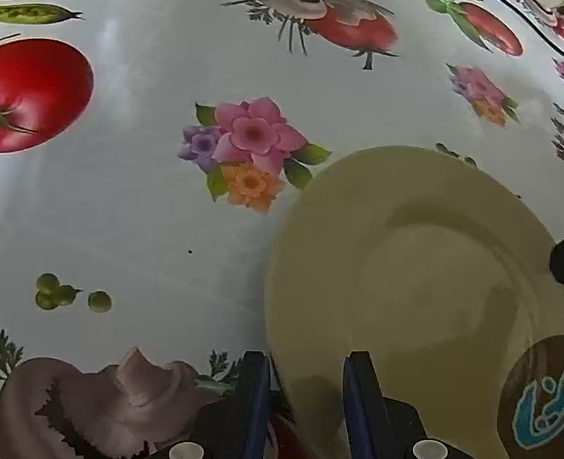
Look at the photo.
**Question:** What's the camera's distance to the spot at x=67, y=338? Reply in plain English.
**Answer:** 122 millimeters from the camera.

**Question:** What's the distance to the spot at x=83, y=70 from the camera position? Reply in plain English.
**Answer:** Maybe 171 millimeters.

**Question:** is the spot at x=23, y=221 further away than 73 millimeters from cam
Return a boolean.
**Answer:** True

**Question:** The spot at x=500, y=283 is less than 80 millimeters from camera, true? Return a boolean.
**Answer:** False

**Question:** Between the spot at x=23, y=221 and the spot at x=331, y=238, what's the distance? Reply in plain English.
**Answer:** roughly 104 millimeters

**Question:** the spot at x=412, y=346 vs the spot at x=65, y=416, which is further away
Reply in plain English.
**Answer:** The spot at x=412, y=346 is deeper.

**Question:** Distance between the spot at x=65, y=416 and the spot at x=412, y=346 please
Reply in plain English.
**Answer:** Looks like 114 millimeters.

